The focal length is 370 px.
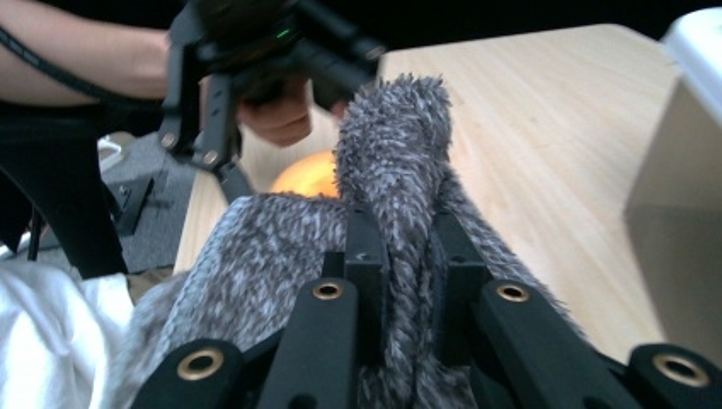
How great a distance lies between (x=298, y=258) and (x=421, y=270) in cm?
3.0

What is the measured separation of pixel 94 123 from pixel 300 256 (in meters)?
0.36

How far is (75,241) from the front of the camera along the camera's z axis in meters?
0.46

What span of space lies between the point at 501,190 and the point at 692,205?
0.13m

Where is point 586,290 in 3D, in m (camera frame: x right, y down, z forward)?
(0.145, 0.055, 0.236)

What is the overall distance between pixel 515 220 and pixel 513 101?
19.0 cm

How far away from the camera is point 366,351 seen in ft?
0.24

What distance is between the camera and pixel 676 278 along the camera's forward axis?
0.20m

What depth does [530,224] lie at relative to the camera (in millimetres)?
280

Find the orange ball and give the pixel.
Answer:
(309, 176)

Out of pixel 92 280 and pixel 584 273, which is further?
pixel 92 280

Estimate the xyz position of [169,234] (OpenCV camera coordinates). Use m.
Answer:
(-0.637, 0.099, 1.228)

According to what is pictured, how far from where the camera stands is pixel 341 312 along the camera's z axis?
6.3cm

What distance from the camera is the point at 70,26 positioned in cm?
29.3

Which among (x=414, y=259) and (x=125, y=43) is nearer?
(x=414, y=259)

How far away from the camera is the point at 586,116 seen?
0.38m

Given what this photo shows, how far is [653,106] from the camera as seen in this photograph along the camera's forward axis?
0.39m

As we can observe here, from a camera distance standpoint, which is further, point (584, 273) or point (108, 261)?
point (108, 261)
